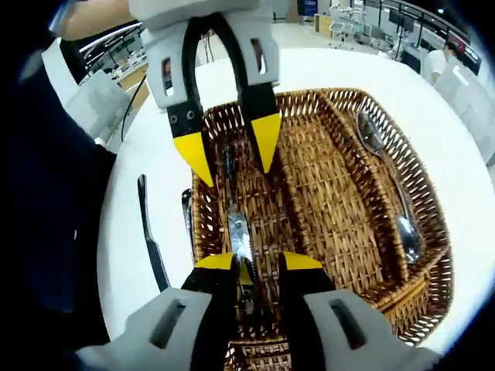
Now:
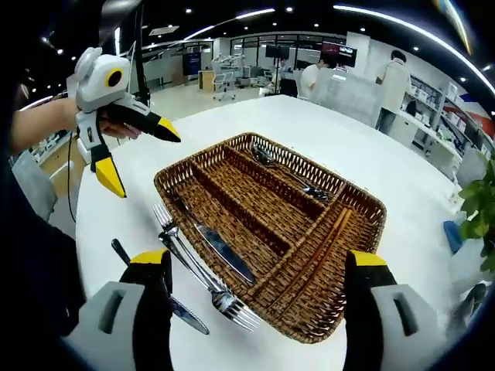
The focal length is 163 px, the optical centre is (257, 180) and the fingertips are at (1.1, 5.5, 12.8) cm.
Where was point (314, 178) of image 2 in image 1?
[420, 207]
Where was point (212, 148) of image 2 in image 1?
[301, 92]
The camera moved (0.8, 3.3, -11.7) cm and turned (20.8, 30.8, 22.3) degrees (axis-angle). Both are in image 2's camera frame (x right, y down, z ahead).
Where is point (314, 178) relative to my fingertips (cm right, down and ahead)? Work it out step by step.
Match in image 1: (420, 207)
Lens distortion: too large to triangulate
Estimated depth ≈ 31.5 cm
Right of the camera ≈ 11.5 cm
Down from the camera ≈ -0.3 cm
From the fingertips = (right, down, depth) - fingertips = (11.5, -0.3, 31.5) - (1.1, 5.5, 12.8) = (10.4, -5.8, 18.7) cm
Between the fingers? no
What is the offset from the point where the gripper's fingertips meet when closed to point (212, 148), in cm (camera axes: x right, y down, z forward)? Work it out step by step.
Match in image 1: (301, 92)
Lens distortion: too large to triangulate
Estimated depth ≈ 33.0 cm
Right of the camera ≈ -9.5 cm
Down from the camera ≈ -6.9 cm
From the fingertips = (right, down, depth) - fingertips = (-9.5, -6.9, 33.0) - (1.1, 5.5, 12.8) = (-10.6, -12.4, 20.2) cm
Between the fingers? no
